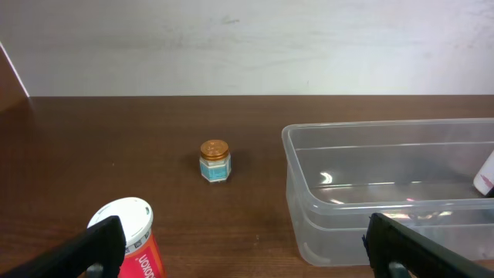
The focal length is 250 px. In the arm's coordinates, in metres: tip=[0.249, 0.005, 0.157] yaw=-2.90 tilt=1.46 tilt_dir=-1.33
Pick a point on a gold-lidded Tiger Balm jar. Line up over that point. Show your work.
Gold-lidded Tiger Balm jar: at (214, 161)
Where the gripper would land: below the image
Error right in the image ≈ -0.044 m
Error up in the image ≈ 0.207 m
Image right, in the arm's axes = (cos(yaw), sin(yaw)) = (cos(-2.90), sin(-2.90)) = (-0.971, -0.239)
Image up, in the arm's axes = (-sin(yaw), cos(yaw)) = (0.239, -0.971)
Move = error right × image right + error up × image up = -0.044 × (-0.971, -0.239) + 0.207 × (0.239, -0.971) = (0.092, -0.190) m
Goal = tip + move = (0.249, 0.005) + (0.092, -0.190) = (0.341, -0.185) m
Distance to move = √(0.092² + (-0.190)²) = 0.211 m
Lined up already (within 0.02 m)? 0.211 ≥ 0.02, so no
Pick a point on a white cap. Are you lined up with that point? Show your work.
White cap: at (131, 208)
Where the gripper would land: below the image
Error right in the image ≈ -0.074 m
Error up in the image ≈ 0.050 m
Image right, in the arm's axes = (cos(yaw), sin(yaw)) = (cos(-2.90), sin(-2.90)) = (-0.971, -0.239)
Image up, in the arm's axes = (-sin(yaw), cos(yaw)) = (0.239, -0.971)
Move = error right × image right + error up × image up = -0.074 × (-0.971, -0.239) + 0.050 × (0.239, -0.971) = (0.084, -0.031) m
Goal = tip + move = (0.249, 0.005) + (0.084, -0.031) = (0.333, -0.026) m
Distance to move = √(0.084² + (-0.031)²) = 0.090 m
Lined up (within 0.02 m)? 0.090 ≥ 0.02, so no
